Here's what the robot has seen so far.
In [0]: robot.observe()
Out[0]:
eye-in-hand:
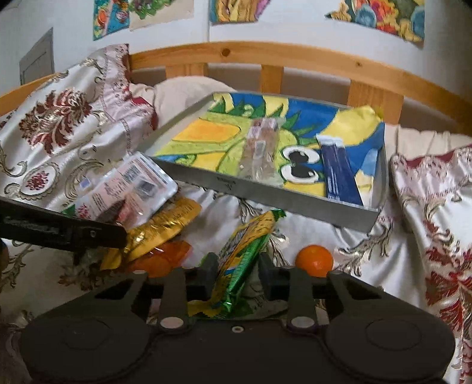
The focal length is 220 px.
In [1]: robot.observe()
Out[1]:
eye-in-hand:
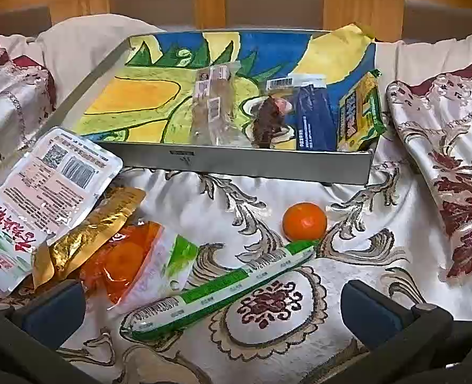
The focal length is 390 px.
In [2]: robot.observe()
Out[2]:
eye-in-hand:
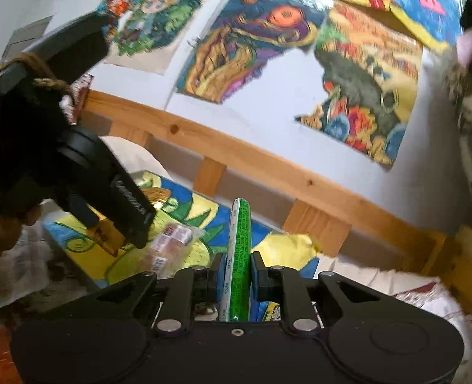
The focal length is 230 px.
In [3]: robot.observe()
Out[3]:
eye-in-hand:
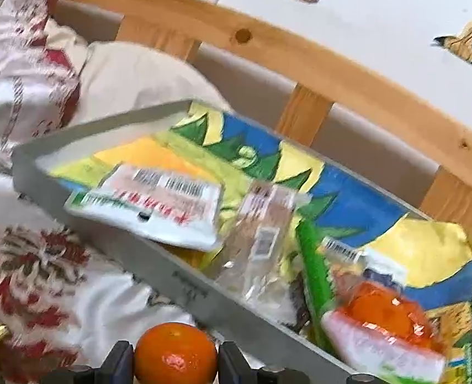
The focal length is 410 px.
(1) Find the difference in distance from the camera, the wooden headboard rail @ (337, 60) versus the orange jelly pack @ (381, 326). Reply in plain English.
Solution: The wooden headboard rail @ (337, 60) sits 0.240 metres further back.
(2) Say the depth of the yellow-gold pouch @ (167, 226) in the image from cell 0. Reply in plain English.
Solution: Close to 0.180 metres.
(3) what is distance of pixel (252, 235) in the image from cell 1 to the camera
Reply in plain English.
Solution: Roughly 0.296 metres.
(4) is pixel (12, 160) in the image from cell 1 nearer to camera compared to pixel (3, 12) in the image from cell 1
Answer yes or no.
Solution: yes
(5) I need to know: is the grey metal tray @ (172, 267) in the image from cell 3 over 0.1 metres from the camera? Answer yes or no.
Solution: yes
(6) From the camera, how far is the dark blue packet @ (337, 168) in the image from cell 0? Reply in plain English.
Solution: About 0.260 metres.
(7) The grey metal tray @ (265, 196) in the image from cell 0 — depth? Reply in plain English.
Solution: Estimated at 0.237 metres.
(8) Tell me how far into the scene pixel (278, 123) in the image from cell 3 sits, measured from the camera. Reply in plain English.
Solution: I'd say 0.477 metres.
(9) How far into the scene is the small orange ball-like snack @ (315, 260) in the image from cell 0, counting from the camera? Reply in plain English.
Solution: 0.170 metres or so.
